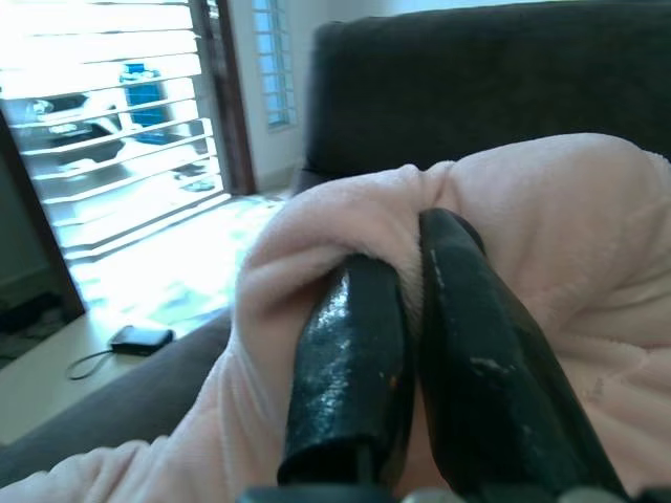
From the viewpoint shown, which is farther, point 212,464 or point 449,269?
point 212,464

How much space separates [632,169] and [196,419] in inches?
5.10

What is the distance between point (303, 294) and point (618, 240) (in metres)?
0.07

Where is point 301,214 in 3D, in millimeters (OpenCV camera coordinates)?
(-6, -5, 79)

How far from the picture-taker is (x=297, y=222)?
0.257 ft

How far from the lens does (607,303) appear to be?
0.297ft

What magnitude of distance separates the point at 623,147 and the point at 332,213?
0.08 m

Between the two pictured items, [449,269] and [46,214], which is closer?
[449,269]

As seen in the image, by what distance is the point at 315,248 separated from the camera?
7.5 centimetres

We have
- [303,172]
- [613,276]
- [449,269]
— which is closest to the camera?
[449,269]

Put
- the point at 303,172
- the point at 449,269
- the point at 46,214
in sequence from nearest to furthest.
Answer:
the point at 449,269 → the point at 303,172 → the point at 46,214

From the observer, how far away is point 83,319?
3.337 ft

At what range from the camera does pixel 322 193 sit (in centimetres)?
8.4

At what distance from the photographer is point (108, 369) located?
87.8cm

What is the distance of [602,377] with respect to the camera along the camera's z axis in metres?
0.09

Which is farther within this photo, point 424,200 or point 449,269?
point 424,200

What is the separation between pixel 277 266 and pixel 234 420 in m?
0.05

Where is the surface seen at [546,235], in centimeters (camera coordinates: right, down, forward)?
(4.4, -0.2, 8.7)

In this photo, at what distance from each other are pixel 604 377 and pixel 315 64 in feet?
2.03

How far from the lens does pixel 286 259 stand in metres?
0.08

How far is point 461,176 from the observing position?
9.4cm

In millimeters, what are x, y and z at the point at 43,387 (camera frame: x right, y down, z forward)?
(-588, 293, 845)
